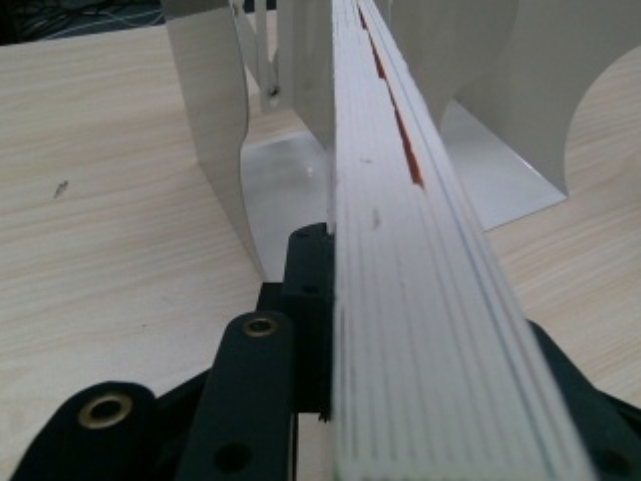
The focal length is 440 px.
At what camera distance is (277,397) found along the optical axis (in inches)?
2.56

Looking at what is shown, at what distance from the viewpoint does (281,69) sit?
0.944 feet

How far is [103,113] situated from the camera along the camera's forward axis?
0.334m

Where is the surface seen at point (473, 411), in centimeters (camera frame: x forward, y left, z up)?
(5.4, -1.9, -2.1)

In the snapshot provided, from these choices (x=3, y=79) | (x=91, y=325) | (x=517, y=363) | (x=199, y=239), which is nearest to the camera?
(x=517, y=363)

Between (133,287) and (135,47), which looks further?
(135,47)

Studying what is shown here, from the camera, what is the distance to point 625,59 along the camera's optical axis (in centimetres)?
44.2

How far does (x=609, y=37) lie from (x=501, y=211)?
11.4 cm

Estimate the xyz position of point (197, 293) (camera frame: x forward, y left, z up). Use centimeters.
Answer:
(23.4, 6.6, -2.8)

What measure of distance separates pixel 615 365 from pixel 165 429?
0.230 meters

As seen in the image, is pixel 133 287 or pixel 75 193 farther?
pixel 75 193

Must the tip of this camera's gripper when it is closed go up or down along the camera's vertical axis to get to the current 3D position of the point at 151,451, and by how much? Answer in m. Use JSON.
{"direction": "down", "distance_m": 0.025}

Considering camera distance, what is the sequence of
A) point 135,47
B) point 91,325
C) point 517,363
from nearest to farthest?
point 517,363
point 91,325
point 135,47

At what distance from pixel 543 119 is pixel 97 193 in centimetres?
30.2

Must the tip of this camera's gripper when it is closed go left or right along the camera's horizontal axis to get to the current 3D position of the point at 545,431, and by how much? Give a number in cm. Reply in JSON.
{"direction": "right", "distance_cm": 1.7}

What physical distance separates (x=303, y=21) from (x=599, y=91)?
0.981ft

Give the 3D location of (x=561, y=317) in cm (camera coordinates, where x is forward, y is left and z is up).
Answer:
(23.5, -13.2, -4.2)

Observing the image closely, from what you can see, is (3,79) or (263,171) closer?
(263,171)

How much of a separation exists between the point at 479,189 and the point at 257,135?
6.49 inches

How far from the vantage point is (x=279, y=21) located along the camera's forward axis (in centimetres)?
26.8

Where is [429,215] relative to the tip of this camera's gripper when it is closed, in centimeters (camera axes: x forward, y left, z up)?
(-3.3, -1.0, 1.2)

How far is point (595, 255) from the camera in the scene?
0.266 meters

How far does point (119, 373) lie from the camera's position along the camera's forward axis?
203 millimetres

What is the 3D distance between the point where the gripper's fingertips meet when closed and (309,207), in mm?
169

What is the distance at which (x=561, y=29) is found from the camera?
26.5 centimetres

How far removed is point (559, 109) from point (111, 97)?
0.332 metres

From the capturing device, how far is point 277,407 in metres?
0.063
